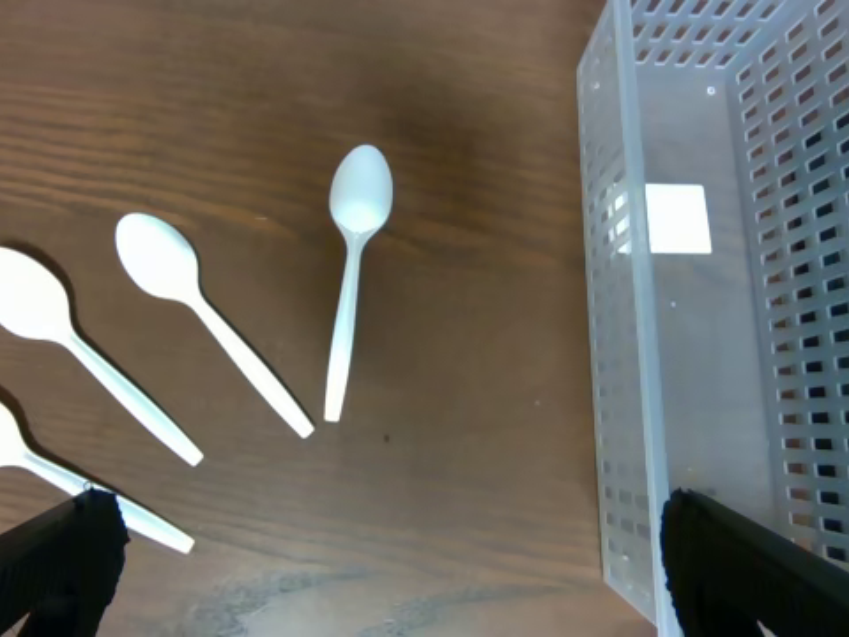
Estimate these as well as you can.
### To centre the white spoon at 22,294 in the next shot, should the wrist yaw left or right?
left

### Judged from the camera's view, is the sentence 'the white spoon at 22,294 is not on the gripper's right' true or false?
true

